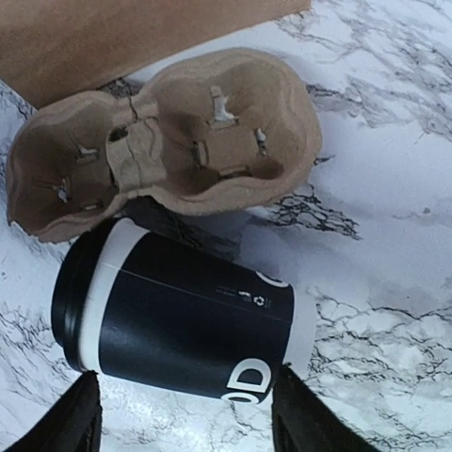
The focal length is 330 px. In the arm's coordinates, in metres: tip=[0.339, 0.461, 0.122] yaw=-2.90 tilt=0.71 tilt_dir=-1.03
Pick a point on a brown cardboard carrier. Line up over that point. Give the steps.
Brown cardboard carrier: at (220, 136)
Where the gripper would land: (207, 363)
Offset right in the image ≈ 0.002 m
Offset up in the image ≈ 0.138 m
Image right, in the arm's axes = (cos(yaw), sin(yaw)) = (cos(-2.90), sin(-2.90)) = (-0.971, -0.239)
Image up, in the arm's axes = (-sin(yaw), cos(yaw)) = (0.239, -0.971)
Move = offset right × image right + offset up × image up = 0.002 × (-0.971, -0.239) + 0.138 × (0.239, -0.971) = (0.031, -0.134) m
Target = tip + move = (0.339, 0.461) + (0.031, -0.134) = (0.370, 0.327) m
Length of the move = √(0.031² + (-0.134)²) = 0.138 m
Lined up already (within 0.02 m)? 0.138 ≥ 0.02, so no
